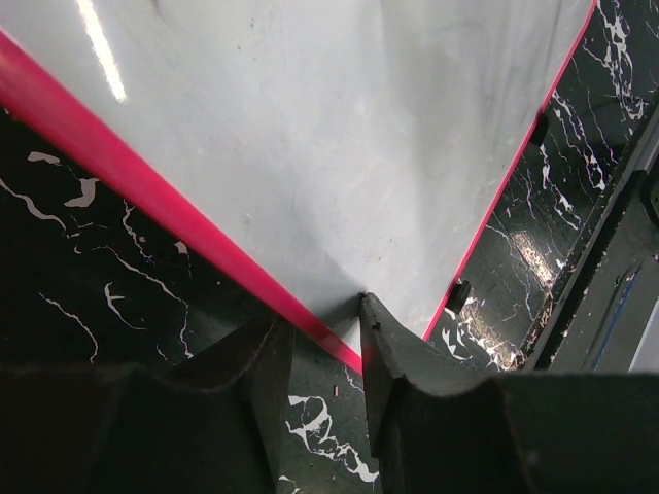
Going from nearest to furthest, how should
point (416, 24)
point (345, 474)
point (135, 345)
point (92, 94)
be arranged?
point (92, 94)
point (416, 24)
point (135, 345)
point (345, 474)

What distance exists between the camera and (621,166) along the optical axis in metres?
0.416

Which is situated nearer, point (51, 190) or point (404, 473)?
point (404, 473)

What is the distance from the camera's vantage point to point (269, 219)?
0.091m

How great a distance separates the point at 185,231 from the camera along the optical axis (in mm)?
72

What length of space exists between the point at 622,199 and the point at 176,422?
50.1 centimetres

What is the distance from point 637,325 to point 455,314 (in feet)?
0.918

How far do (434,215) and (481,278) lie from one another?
14.3 cm

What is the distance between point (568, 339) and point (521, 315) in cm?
7.7

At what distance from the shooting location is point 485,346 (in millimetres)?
313

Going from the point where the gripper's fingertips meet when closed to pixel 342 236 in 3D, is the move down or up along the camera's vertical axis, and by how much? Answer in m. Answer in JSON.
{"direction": "up", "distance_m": 0.024}

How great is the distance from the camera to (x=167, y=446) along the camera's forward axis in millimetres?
46

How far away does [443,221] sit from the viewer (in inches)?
7.97

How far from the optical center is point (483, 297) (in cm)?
31.1

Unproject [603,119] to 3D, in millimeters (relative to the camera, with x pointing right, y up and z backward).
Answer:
(273, 131, -397)

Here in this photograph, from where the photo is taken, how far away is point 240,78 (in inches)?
2.88

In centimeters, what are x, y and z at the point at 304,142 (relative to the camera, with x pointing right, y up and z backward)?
(-0.6, 2.5, -9.4)

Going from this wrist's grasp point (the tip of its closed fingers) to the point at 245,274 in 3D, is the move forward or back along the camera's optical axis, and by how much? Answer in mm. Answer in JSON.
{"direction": "back", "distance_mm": 60}

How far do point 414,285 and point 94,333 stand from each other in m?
0.150

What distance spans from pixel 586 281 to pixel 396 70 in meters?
0.359

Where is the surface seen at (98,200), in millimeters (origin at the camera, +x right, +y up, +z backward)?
(-105, 23, -180)

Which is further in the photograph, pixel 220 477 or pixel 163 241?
pixel 163 241

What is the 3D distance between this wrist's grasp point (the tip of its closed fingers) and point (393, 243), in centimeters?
3.6

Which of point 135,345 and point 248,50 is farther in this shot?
point 135,345

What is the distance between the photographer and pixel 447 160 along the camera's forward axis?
182 millimetres

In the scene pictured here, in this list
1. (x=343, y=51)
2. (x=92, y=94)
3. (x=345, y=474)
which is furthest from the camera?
(x=345, y=474)

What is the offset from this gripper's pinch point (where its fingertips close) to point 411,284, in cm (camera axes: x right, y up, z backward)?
(4.0, 0.3, -4.3)
